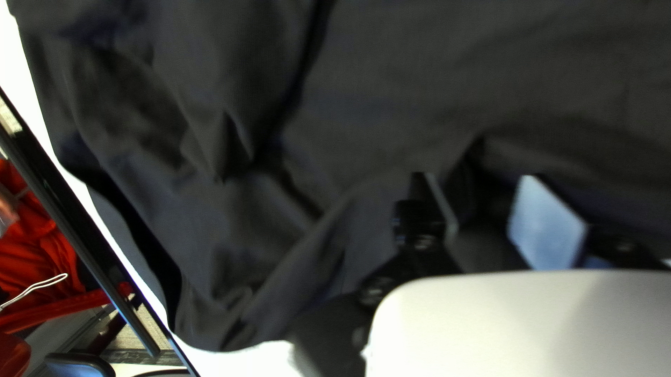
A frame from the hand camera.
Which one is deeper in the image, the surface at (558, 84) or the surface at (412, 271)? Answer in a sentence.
For the surface at (412, 271) versus the surface at (558, 84), the deeper object is the surface at (558, 84).
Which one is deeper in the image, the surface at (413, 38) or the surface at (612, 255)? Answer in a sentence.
For the surface at (612, 255) versus the surface at (413, 38), the deeper object is the surface at (413, 38).
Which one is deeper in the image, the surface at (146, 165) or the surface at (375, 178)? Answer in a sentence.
For the surface at (375, 178) versus the surface at (146, 165), the deeper object is the surface at (146, 165).
